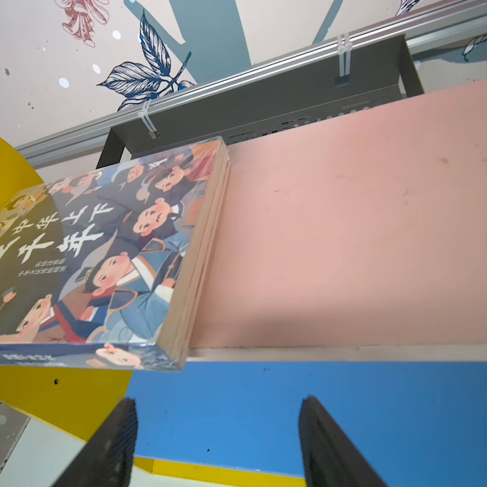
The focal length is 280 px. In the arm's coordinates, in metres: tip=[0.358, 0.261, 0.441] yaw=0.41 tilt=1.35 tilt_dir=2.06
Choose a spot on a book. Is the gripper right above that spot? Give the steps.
Book: pixel (72, 282)
Where the gripper would land: (239, 438)
Error right in the picture ~ -0.084 m
Error up in the picture ~ 0.073 m
Picture right, in the arm's axes = (cos(yaw), sin(yaw)) = (cos(0.41), sin(0.41)) = (0.917, 0.399)
Picture up, in the arm's axes = (-sin(yaw), cos(yaw)) = (-0.399, 0.917)
Move = error right * picture right + error up * picture up = -0.084 * (0.917, 0.399) + 0.073 * (-0.399, 0.917) = (-0.106, 0.033) m
Target = tip + move = (0.358, 0.261) + (-0.106, 0.033) = (0.252, 0.294) m
Distance to move = sqrt((-0.106)**2 + 0.033**2) = 0.111 m
Lined up (within 0.02 m)? 0.111 >= 0.02, so no
